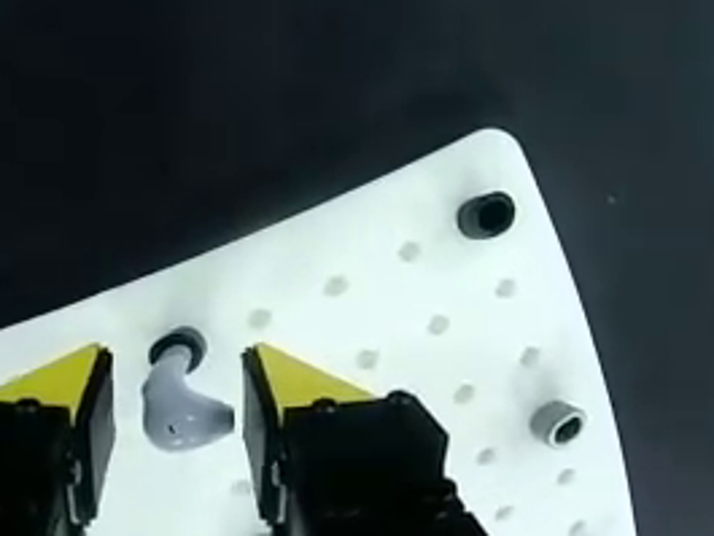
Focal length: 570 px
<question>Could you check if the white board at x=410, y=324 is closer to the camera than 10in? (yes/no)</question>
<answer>yes</answer>
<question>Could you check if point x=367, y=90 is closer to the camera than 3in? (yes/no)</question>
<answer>no</answer>
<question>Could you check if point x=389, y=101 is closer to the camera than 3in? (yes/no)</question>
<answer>no</answer>
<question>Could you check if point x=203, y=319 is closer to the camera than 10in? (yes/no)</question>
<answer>yes</answer>
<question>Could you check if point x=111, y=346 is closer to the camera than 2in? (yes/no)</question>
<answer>no</answer>
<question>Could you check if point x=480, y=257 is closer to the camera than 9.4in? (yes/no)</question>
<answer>yes</answer>
